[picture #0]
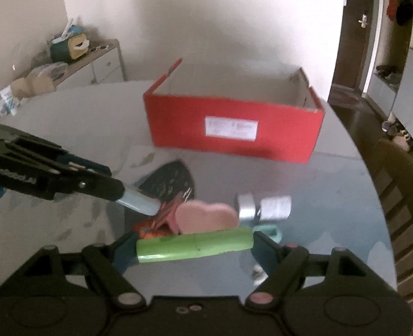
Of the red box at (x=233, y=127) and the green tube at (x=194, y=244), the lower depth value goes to the green tube.
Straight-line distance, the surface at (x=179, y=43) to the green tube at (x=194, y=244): 1210 millimetres.
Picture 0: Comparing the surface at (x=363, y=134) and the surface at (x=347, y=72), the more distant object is the surface at (x=347, y=72).
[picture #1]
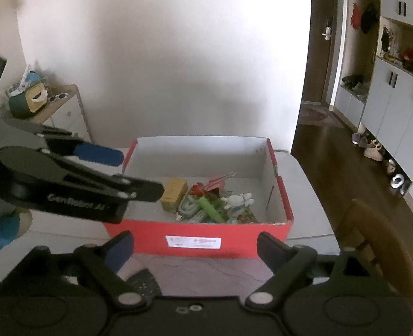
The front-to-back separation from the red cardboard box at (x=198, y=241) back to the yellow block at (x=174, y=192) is 111 millimetres.
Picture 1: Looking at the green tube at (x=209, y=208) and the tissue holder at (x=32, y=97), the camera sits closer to the green tube.
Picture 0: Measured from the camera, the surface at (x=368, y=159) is 439 millimetres away.
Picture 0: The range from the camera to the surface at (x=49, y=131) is 472 millimetres.
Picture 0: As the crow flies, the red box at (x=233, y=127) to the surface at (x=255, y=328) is 300 millimetres.
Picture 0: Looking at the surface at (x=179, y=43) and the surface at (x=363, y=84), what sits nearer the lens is the surface at (x=179, y=43).
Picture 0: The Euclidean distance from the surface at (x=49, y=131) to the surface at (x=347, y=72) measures 3050 millimetres.
